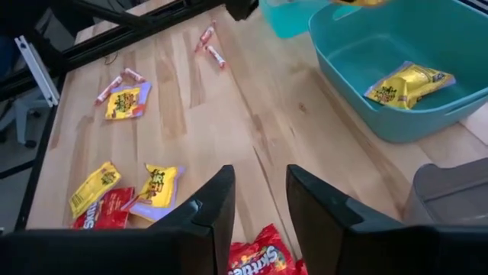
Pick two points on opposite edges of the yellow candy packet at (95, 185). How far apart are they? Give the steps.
True size ≈ 8.2 cm
Opposite edges: (71, 207), (115, 168)
Size in pixels = √((115 - 71)² + (207 - 168)²) = 59 px
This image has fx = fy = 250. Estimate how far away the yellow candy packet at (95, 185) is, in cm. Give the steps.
Depth = focal length × true size / size in pixels = 250 × 8.2 / 59 = 34.7 cm
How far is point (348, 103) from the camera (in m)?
0.332
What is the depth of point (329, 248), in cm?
6.9
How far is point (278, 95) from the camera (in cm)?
37.2
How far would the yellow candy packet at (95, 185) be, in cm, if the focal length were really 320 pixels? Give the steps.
Depth = focal length × true size / size in pixels = 320 × 8.2 / 59 = 44.5 cm
